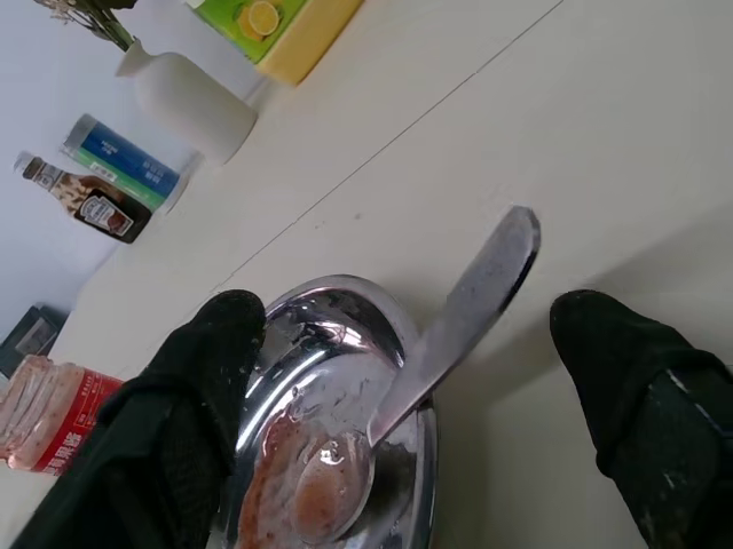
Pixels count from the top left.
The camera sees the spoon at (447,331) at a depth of 96 millimetres.
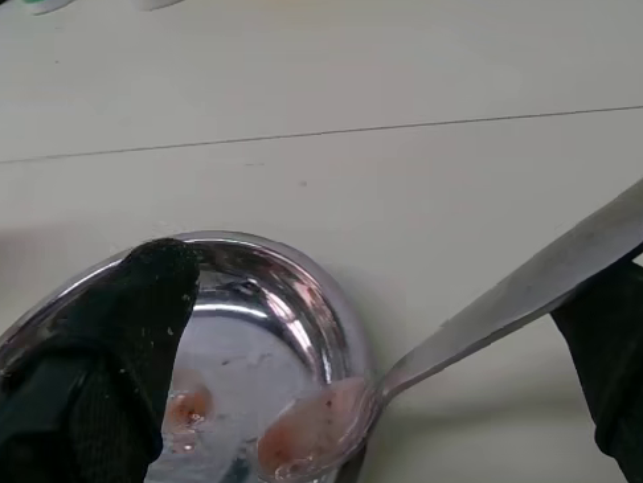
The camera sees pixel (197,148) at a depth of 298 millimetres.
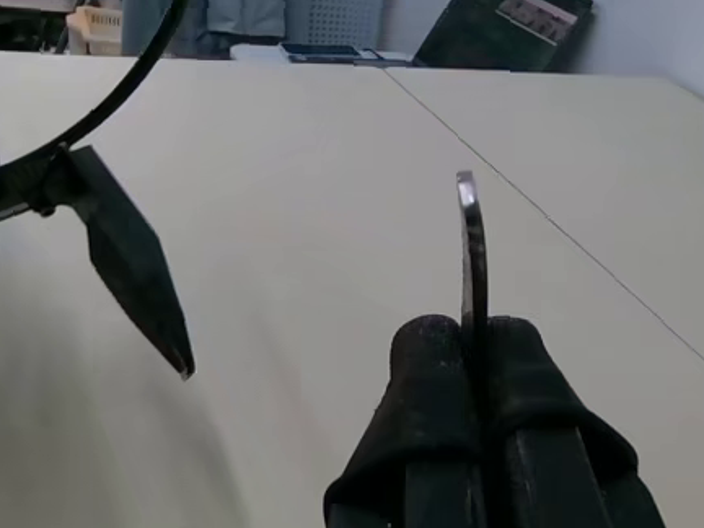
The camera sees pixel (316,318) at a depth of 307 millimetres.
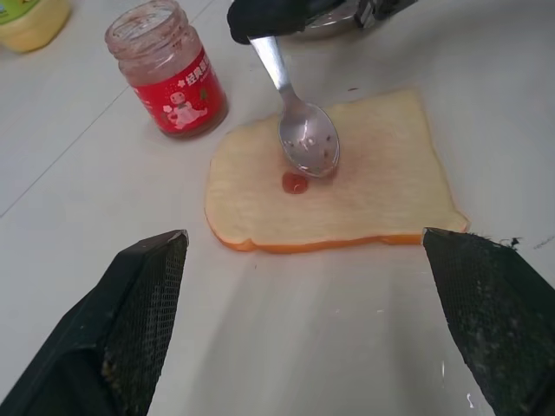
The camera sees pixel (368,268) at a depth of 165 millimetres.
